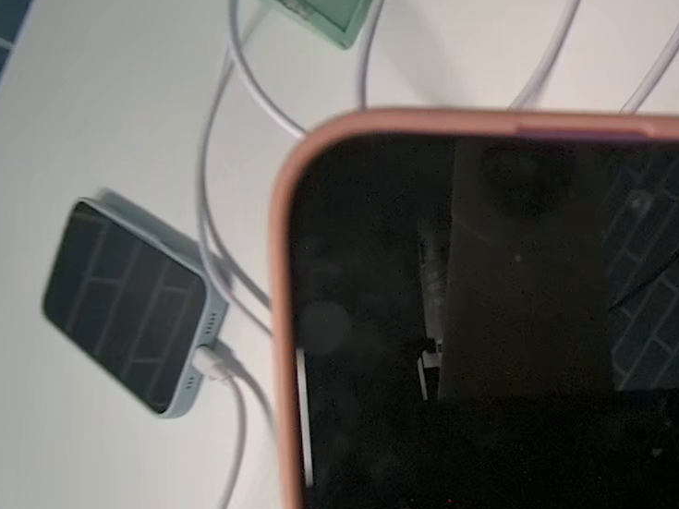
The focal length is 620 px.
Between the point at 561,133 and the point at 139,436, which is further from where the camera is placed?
the point at 139,436

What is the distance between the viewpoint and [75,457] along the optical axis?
40.9 centimetres

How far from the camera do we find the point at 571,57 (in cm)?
23.3

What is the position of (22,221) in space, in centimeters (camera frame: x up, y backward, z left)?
(1.8, -50.6, 19.7)

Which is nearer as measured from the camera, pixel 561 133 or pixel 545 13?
pixel 561 133

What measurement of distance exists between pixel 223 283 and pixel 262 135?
0.074 m

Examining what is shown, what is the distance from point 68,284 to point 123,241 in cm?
5.2

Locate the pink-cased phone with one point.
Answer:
[570, 402]

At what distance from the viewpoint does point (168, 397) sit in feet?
1.141

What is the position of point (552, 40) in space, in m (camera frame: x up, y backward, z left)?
(0.080, -0.240, -0.085)

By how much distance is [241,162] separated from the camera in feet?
1.180

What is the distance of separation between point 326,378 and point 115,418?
34.7cm

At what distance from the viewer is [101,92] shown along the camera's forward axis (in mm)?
471

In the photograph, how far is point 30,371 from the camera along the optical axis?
46.0 centimetres

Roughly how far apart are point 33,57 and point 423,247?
53.8 cm

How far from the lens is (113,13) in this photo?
1.582 feet

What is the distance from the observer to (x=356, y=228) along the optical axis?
6.8 cm

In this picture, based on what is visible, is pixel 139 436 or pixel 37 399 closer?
pixel 139 436
